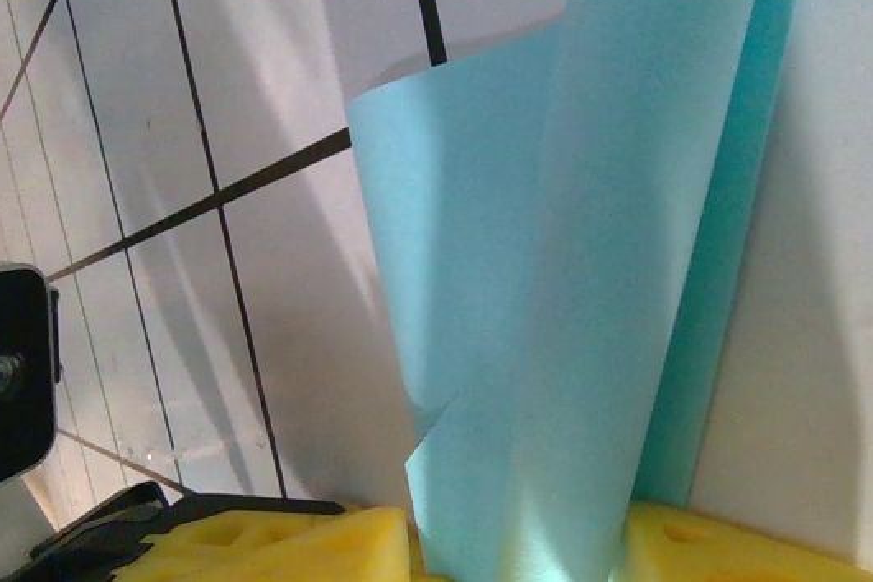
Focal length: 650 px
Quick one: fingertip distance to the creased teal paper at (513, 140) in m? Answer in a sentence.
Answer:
Measured at the fingertips, my distance to the creased teal paper at (513, 140) is 0.056 metres.
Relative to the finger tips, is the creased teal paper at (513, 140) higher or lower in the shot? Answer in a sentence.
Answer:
The creased teal paper at (513, 140) is higher in the shot.
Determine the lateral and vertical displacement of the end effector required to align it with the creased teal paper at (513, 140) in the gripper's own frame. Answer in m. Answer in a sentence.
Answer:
In the gripper frame, pointing the fingers straight at the creased teal paper at (513, 140) calls for a shift of 0.001 metres to the right and 0.052 metres up.
